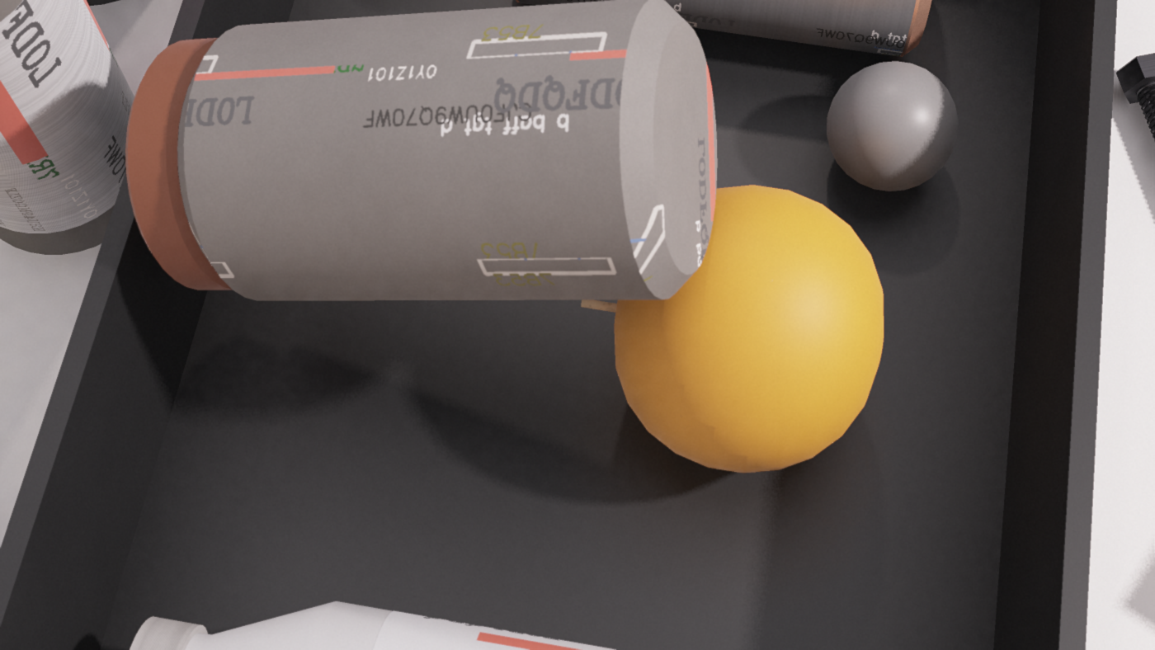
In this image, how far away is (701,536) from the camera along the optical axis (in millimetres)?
457

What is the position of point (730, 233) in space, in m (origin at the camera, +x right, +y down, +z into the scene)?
(0.040, -0.024, 0.410)

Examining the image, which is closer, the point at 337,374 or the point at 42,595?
the point at 42,595

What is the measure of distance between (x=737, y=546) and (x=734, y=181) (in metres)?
0.120

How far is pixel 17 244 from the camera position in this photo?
497mm

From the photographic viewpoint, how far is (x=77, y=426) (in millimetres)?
404

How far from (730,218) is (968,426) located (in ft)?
0.364

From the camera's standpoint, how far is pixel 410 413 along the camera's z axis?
47.3cm

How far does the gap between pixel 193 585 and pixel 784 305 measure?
0.188 metres

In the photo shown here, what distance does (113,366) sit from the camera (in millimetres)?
422

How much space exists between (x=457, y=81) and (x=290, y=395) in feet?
0.484

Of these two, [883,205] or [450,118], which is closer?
[450,118]

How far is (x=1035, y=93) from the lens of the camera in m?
0.511

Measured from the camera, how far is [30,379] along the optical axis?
0.482m

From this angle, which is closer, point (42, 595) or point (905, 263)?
point (42, 595)

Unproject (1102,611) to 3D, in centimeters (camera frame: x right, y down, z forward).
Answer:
(15.0, 8.2, 44.9)

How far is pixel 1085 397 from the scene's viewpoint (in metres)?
0.396

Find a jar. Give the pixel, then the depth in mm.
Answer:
[431, 156], 364 mm
